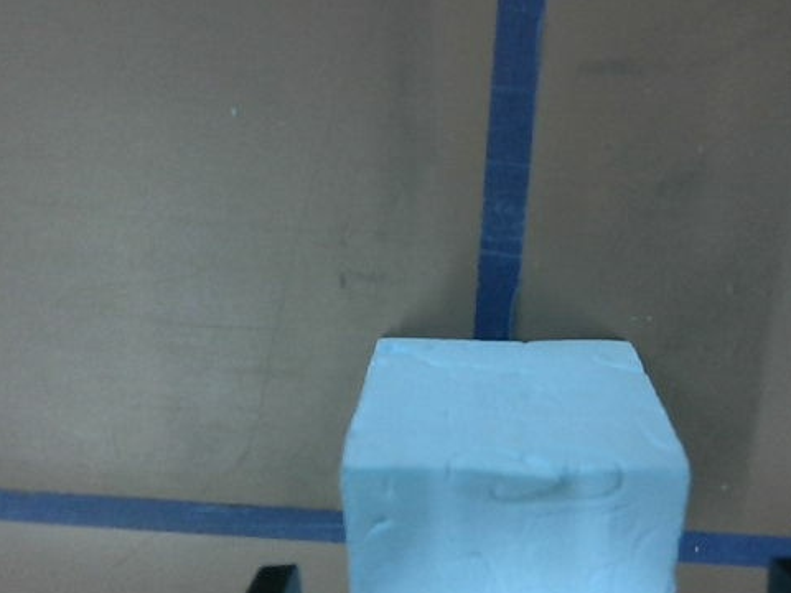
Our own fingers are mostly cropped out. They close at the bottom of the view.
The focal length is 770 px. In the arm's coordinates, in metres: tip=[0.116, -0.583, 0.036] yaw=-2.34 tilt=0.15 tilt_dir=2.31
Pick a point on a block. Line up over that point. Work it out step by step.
Block: at (510, 516)
Where the gripper would land: (529, 577)
Gap right in the image ≈ -0.005 m
Gap up in the image ≈ 0.028 m
Image right, in the arm's axes = (cos(yaw), sin(yaw)) = (cos(-2.34), sin(-2.34)) = (-0.696, -0.718)
Image up, in the arm's axes = (-sin(yaw), cos(yaw)) = (0.718, -0.696)
Move = gap right * image right + gap up * image up = -0.005 * (-0.696, -0.718) + 0.028 * (0.718, -0.696) = (0.024, -0.016) m
Goal = tip + move = (0.116, -0.583) + (0.024, -0.016) = (0.140, -0.599) m
Length of the move = sqrt(0.024^2 + (-0.016)^2) = 0.029 m
Lined up to begin with (within 0.02 m)? 0.029 >= 0.02, so no
